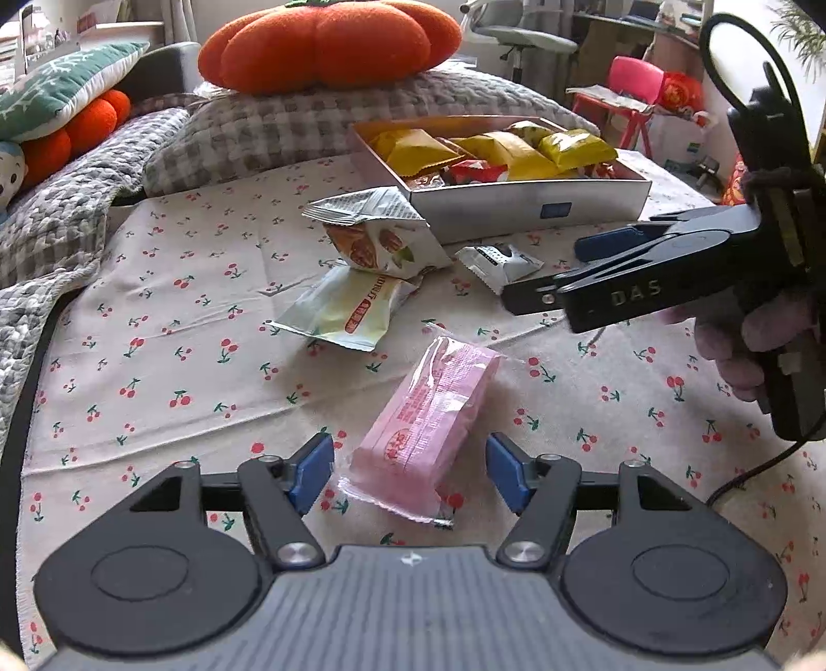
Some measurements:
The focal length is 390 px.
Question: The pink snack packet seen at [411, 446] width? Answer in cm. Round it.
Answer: Just about 3 cm.

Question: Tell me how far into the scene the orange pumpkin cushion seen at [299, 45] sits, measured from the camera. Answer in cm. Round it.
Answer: The depth is 31 cm.

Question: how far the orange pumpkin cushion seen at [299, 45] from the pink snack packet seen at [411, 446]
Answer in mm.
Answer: The distance is about 429 mm.

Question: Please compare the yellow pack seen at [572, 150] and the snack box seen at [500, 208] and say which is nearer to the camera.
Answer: It looks like the snack box is nearer.

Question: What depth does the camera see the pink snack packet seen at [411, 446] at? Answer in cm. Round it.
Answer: Somewhere near 14 cm.

